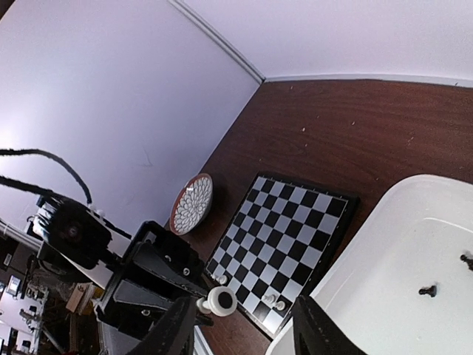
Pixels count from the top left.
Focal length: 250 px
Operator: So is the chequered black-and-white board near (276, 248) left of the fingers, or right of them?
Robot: right
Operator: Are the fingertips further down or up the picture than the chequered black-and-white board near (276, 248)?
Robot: down
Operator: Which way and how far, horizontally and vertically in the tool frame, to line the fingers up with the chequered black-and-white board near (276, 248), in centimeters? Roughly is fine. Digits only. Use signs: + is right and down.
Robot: 7, 22
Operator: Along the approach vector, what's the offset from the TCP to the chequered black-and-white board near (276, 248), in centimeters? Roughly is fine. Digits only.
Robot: 30
